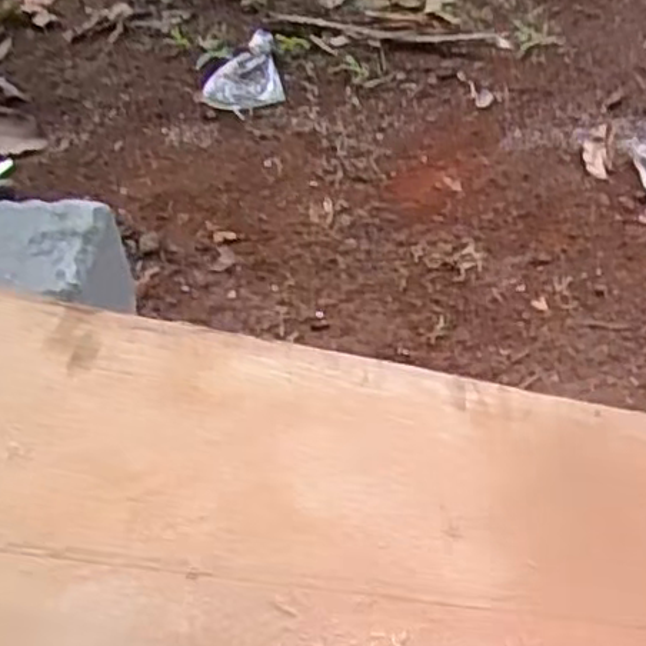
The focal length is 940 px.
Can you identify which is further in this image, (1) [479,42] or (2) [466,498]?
(1) [479,42]

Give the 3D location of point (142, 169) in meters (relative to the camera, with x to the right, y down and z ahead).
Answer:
(-0.184, -0.157, 0.983)

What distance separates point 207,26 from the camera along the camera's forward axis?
1.144 metres

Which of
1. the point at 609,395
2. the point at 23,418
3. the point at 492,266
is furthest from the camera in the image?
the point at 492,266

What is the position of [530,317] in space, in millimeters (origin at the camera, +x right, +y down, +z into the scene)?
(178, -4, 793)

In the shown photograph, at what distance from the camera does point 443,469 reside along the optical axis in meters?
0.540

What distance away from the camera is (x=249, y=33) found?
3.641 feet

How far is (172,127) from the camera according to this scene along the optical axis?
3.376 ft

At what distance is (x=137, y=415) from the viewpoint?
525 mm

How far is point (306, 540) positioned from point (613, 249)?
47.2 centimetres

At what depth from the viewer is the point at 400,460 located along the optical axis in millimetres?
537

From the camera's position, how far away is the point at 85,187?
97.7 centimetres

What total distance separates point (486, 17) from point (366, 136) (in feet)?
0.808

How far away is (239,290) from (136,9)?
1.636 feet

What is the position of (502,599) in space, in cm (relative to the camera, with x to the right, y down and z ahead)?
(9.6, 14.9, 50.0)

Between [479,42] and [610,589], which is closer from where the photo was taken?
[610,589]

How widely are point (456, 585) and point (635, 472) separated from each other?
14.8 centimetres

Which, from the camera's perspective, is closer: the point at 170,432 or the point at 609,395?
the point at 170,432

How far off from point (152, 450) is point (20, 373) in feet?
0.278

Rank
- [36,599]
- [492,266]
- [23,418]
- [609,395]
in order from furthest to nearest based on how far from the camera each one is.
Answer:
[492,266]
[609,395]
[23,418]
[36,599]

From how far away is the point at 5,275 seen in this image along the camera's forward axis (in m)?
0.597

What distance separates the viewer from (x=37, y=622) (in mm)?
455

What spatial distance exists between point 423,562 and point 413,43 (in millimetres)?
716
